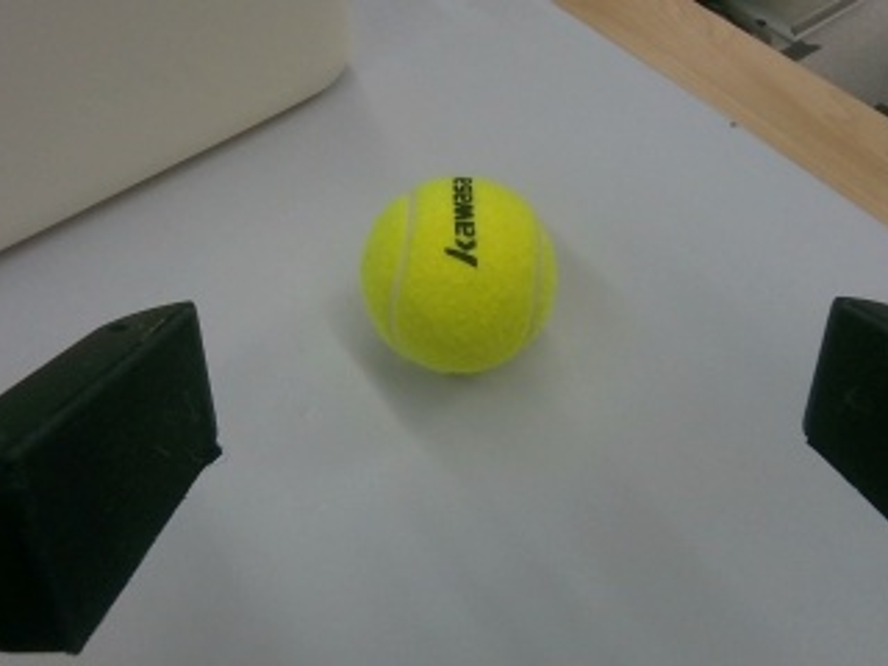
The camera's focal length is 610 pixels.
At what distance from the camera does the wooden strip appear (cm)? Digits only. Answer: 33.3
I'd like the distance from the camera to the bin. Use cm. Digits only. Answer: 22.4
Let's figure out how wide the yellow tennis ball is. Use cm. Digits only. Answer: 6.2
